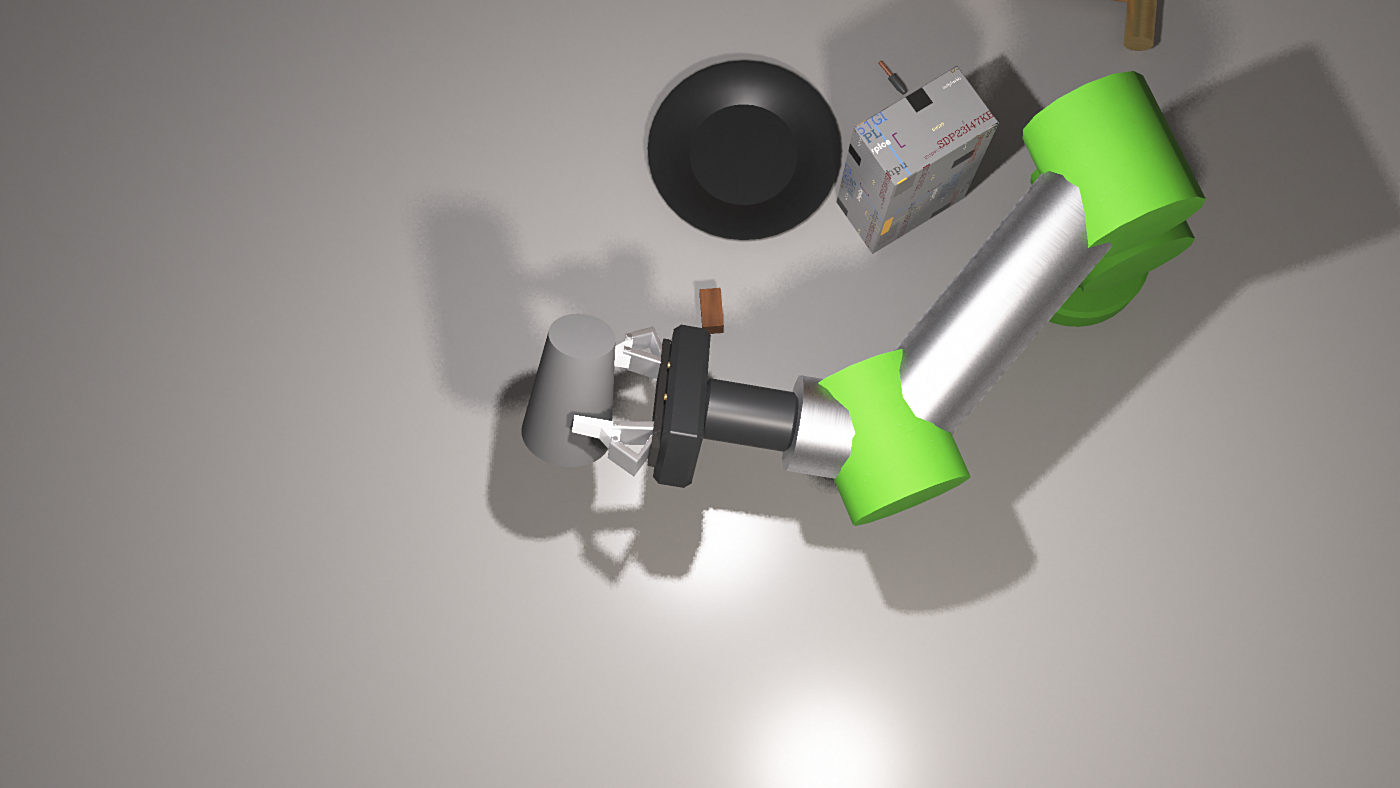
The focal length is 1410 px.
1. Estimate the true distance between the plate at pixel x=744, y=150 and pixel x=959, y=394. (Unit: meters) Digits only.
0.383
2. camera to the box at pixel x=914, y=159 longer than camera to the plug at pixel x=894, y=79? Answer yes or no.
No
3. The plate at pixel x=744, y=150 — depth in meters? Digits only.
1.289
